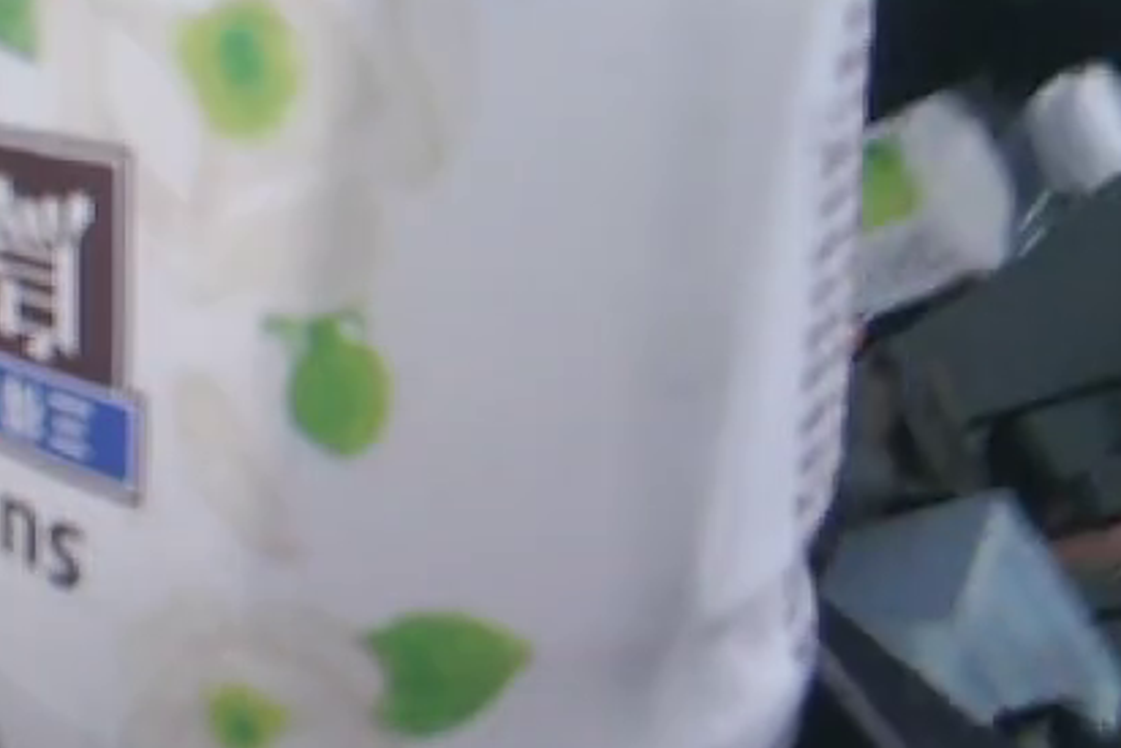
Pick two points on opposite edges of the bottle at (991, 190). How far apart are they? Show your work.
Physical span ≈ 6.7 cm
Edges: (951, 91), (1018, 255)
Apparent span = sqrt((1018 - 951)^2 + (255 - 91)^2) = 177 px
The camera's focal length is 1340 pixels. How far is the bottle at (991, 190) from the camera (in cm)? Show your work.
Distance from the camera = focal length * physical span / apparent span = 1340 * 6.7 / 177 = 50.7 cm
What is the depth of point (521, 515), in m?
0.079
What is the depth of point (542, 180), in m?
0.075
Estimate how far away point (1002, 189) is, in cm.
48.9
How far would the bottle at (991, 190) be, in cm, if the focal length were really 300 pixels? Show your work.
Distance from the camera = focal length * physical span / apparent span = 300 * 6.7 / 177 = 11.4 cm
